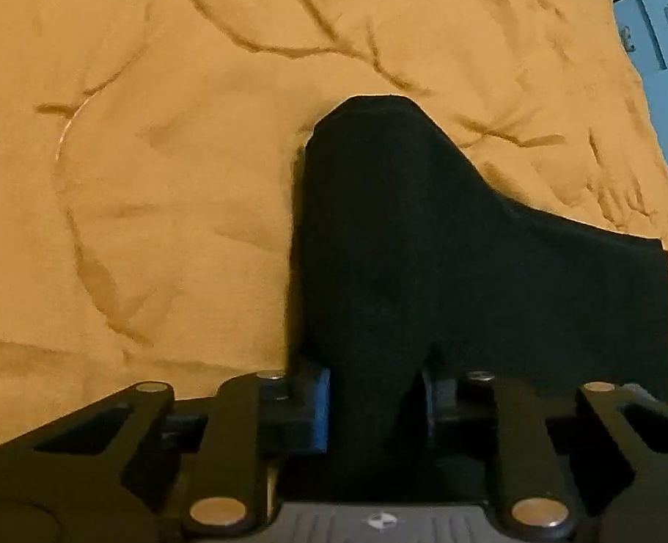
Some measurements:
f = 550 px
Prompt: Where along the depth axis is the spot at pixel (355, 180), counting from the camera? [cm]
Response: 14.6 centimetres.

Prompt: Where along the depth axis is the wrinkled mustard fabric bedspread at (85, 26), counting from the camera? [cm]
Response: 11.4 centimetres.

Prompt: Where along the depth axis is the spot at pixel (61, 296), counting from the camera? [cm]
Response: 10.2 centimetres.

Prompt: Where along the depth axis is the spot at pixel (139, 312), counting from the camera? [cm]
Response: 11.4 centimetres.

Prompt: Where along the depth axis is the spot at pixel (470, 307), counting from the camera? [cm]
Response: 16.1 centimetres.

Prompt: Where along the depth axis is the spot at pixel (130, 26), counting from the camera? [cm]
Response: 12.3 centimetres.

